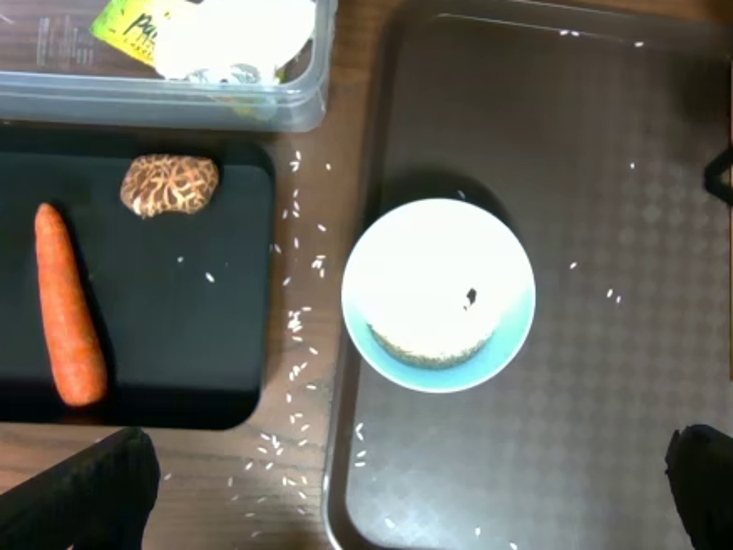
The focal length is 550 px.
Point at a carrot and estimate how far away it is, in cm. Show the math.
Location: (79, 370)
Endpoints: (42, 204), (86, 405)
Span in pixels = √((86 - 42)² + (405 - 204)²) = 206 px
Physical span ≈ 13.6 cm
Distance = focal length × physical span / span in pixels = 550 × 13.6 / 206 = 36.3 cm
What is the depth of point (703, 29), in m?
0.41
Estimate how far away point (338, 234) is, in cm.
38.4
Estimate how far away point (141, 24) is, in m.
0.37
